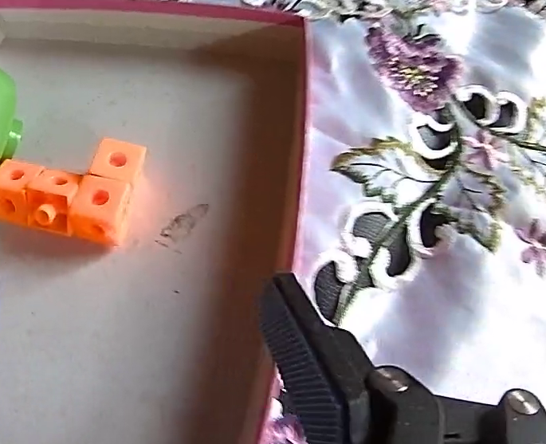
Q1. which is nearer, the spot at pixel (55, 341) or the spot at pixel (338, 296)
A1. The spot at pixel (55, 341).

Q2. How much distance separates the camera from the spot at pixel (134, 66)?
A2. ~24.5 cm.

Q3. Check: the spot at pixel (331, 372) nearer than 6 cm to camera? Return a boolean.
A3. False

Q4. The spot at pixel (338, 296) and the spot at pixel (44, 432): distance?
A4. ~12.5 cm.

